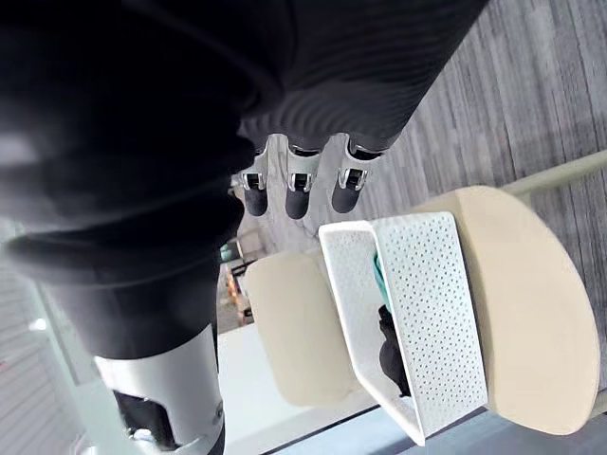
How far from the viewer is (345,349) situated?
68.0 centimetres

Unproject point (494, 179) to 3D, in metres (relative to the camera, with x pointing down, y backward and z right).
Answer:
(-0.166, -0.789, 0.548)

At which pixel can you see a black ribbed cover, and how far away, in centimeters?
(142, 122), 4.4 centimeters

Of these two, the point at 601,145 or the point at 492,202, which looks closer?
the point at 492,202

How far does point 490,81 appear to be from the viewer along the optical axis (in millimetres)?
710

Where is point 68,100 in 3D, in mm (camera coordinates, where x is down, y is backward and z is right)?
(-19, -38, -31)

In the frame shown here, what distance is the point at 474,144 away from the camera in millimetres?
813

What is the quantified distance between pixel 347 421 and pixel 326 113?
0.883 metres

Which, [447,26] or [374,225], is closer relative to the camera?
[447,26]

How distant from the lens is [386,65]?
6.2cm

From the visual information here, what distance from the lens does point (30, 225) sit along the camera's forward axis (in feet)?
0.150

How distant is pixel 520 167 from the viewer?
2.334 feet

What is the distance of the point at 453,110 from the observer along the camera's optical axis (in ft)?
2.753

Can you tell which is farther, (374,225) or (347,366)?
(347,366)

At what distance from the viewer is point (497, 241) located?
0.380 metres

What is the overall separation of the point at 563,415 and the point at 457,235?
10.36 inches

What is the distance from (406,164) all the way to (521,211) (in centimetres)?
85.2

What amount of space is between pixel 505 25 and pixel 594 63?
0.215 metres
